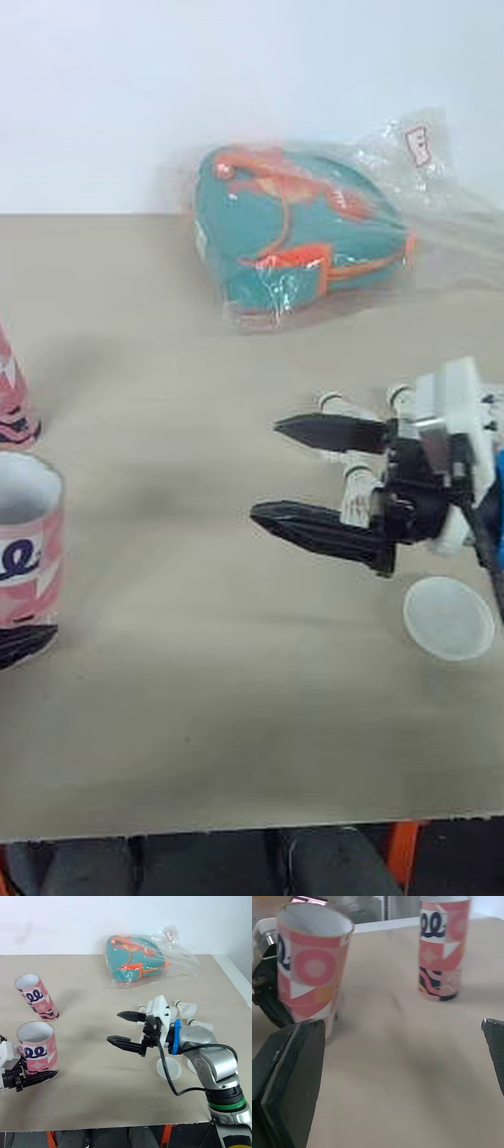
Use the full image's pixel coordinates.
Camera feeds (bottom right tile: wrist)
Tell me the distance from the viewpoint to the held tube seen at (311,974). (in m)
Approximately 0.223 m

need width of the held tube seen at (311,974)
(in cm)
Approximately 6.4 cm

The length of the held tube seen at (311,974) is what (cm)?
Approximately 12.4 cm

